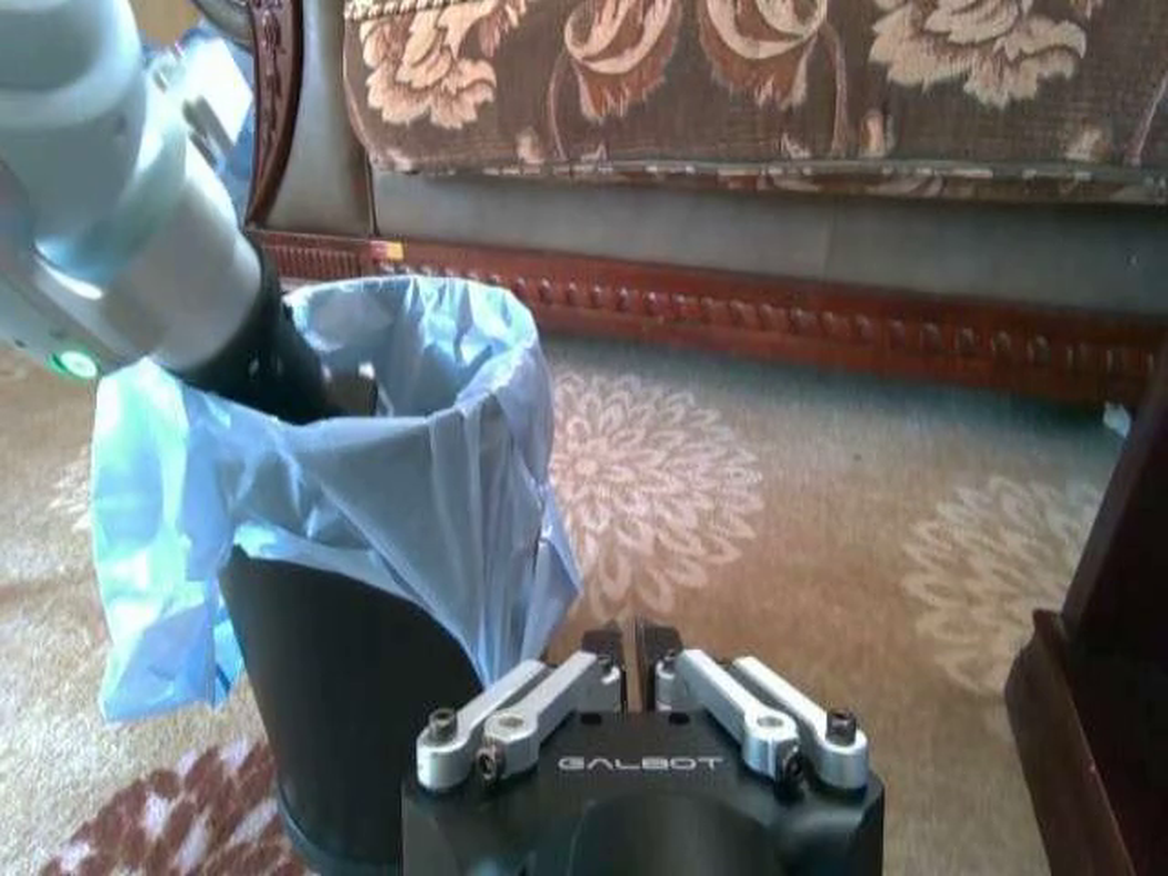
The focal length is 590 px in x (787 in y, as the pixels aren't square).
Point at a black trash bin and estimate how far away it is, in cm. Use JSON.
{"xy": [351, 667], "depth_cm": 34.8}
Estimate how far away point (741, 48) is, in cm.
63.0
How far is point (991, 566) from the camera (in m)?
0.628
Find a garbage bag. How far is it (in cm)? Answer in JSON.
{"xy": [424, 500], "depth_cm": 31.2}
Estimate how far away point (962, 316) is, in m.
0.726
